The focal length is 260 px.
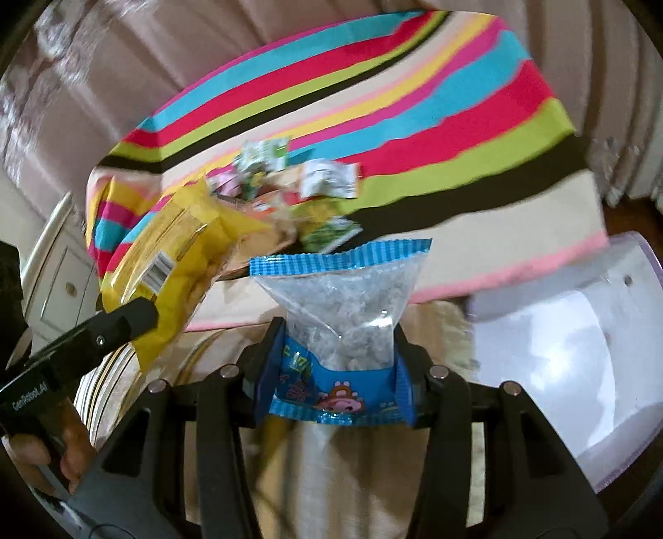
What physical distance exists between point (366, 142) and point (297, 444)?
339 millimetres

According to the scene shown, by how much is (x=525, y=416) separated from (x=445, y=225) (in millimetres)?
186

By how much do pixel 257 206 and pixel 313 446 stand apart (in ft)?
0.65

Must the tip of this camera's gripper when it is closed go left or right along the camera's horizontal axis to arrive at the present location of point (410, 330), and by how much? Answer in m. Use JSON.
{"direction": "right", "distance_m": 0.047}

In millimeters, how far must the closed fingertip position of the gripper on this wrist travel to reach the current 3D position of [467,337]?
106

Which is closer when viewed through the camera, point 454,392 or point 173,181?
point 454,392

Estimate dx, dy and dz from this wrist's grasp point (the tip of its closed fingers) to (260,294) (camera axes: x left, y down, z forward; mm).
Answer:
(72, -2, 105)

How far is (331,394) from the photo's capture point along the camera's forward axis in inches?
3.67

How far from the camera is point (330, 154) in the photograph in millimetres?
333

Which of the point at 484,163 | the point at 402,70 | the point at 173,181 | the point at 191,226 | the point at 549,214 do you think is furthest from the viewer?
the point at 173,181

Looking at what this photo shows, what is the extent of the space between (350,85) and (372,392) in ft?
1.74

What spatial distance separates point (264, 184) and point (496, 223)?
26.7cm

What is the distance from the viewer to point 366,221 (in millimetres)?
244

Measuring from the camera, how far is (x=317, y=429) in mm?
109

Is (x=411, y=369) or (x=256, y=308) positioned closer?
(x=411, y=369)

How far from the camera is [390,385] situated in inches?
3.59

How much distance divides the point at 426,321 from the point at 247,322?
0.501ft

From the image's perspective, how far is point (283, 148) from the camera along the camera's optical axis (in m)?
0.33

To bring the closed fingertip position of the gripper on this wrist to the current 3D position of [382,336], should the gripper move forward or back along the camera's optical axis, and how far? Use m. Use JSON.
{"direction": "back", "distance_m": 0.033}

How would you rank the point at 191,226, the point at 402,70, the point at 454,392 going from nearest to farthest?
the point at 454,392
the point at 191,226
the point at 402,70

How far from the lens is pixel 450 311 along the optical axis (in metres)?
0.18

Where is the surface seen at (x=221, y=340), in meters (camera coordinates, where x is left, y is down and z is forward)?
(0.091, 0.065, 0.181)

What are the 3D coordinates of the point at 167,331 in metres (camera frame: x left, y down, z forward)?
(0.096, 0.041, 0.119)

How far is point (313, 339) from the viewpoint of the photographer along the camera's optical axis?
0.10m

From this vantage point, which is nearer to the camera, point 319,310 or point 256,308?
point 319,310

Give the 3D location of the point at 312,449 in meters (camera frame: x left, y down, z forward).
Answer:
(0.012, 0.095, 0.101)

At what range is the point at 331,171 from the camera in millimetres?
269
